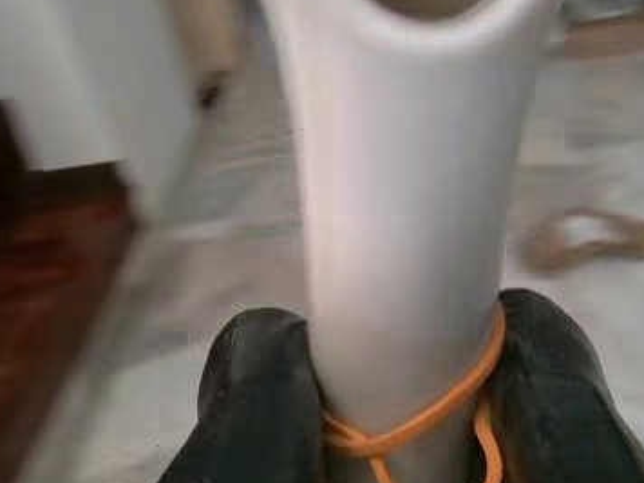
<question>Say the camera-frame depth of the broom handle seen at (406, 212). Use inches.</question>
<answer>2.6 inches</answer>
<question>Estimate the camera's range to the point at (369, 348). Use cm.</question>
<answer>7.4 centimetres</answer>
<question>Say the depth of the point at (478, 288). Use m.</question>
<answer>0.073 metres</answer>
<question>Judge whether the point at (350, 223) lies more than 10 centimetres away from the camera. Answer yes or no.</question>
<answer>no</answer>
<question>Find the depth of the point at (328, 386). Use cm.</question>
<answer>7.9 centimetres</answer>
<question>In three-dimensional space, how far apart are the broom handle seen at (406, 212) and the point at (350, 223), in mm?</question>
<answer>5 millimetres</answer>
